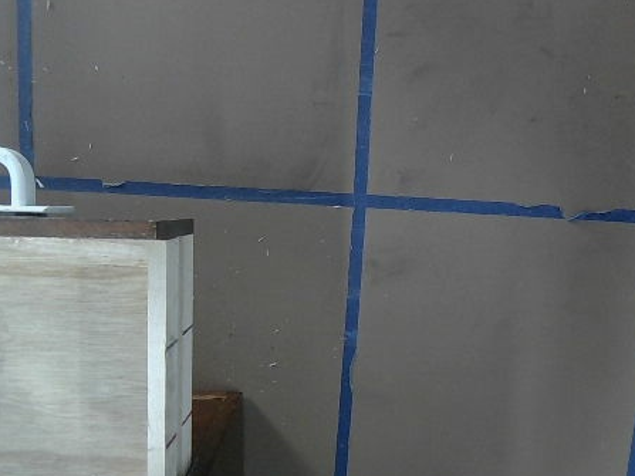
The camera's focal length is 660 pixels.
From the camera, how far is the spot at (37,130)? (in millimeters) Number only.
495
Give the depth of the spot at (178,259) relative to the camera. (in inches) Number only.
14
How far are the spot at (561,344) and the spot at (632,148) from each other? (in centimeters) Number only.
16
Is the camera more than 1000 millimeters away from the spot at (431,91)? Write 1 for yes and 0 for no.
0
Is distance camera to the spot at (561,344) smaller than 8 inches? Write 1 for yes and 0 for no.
0
